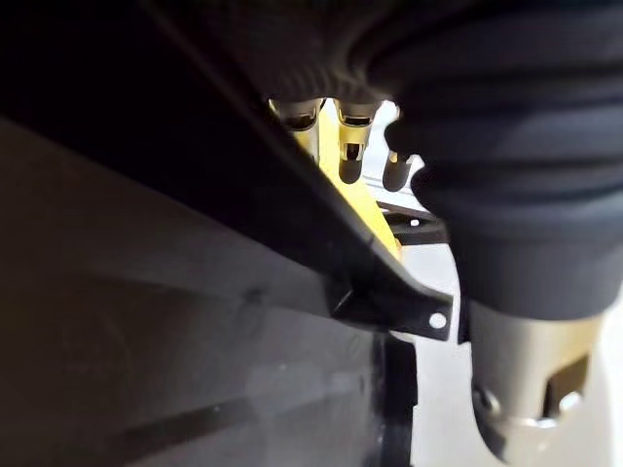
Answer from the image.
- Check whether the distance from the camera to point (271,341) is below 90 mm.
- No.
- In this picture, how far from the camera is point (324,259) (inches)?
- 5.4 in.
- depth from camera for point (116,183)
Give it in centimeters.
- Depth: 9.5 cm.
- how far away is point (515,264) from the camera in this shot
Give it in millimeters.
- It's 51 mm away.
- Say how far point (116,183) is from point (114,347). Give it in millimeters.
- Around 51 mm, point to point.
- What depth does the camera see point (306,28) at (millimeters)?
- About 72 mm from the camera.
